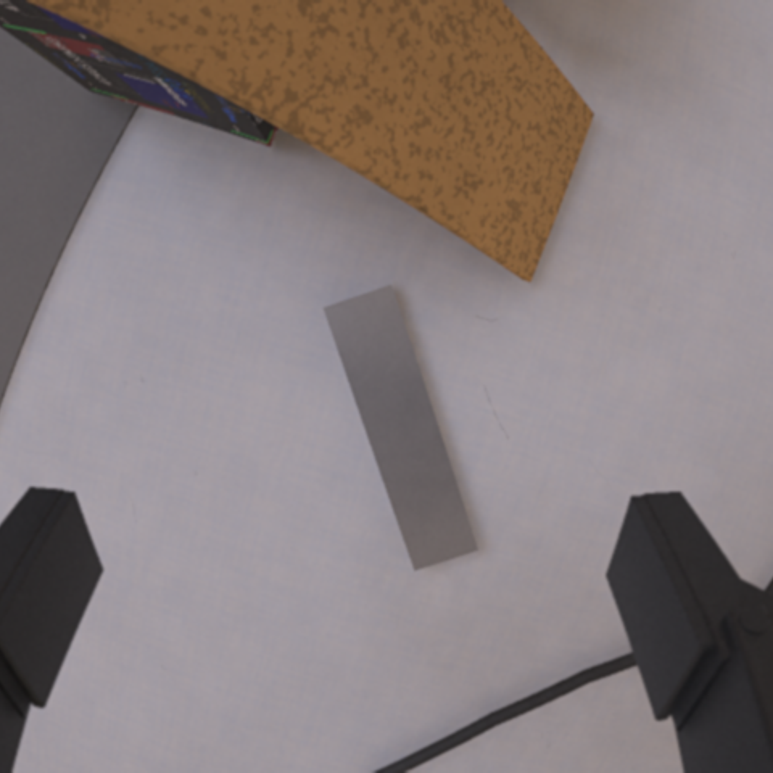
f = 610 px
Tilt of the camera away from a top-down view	6 deg
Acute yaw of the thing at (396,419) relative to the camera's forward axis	17 deg
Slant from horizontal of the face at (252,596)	0 deg
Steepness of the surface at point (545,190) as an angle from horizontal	46 deg
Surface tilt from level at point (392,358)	0 deg
